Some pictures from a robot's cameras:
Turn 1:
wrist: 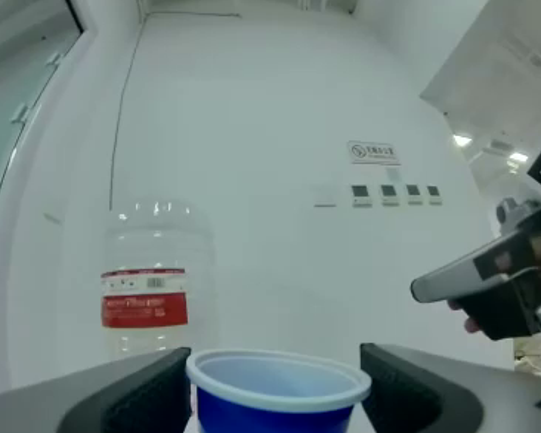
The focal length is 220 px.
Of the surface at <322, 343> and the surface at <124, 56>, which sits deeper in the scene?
The farther one is the surface at <124, 56>.

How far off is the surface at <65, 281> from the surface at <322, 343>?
The distance is about 912 mm.

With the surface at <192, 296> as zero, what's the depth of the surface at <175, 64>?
The surface at <175, 64> is 674 mm farther back.

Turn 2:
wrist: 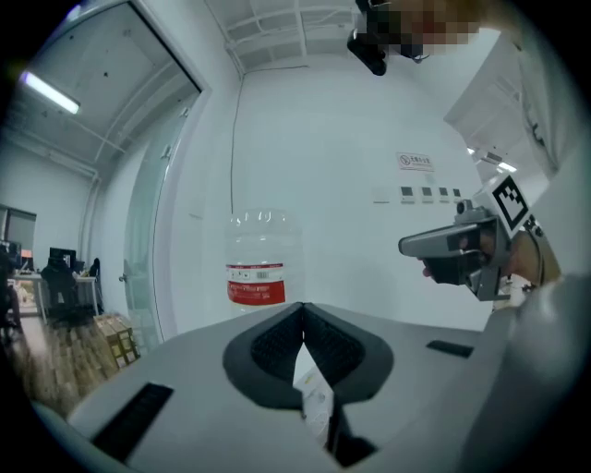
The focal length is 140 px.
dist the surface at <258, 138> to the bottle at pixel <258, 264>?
About 841 mm, straight-line.

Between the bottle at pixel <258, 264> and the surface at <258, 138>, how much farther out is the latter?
The gap is 444 mm.

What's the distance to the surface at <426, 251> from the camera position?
It's 141 mm away.

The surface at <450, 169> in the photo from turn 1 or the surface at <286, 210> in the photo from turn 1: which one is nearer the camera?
The surface at <286, 210> in the photo from turn 1, by the look of it.

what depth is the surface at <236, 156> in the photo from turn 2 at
773 mm from the camera.

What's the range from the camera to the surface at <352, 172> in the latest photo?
Roughly 658 mm from the viewpoint.

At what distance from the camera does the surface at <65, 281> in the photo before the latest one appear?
596 mm or so.

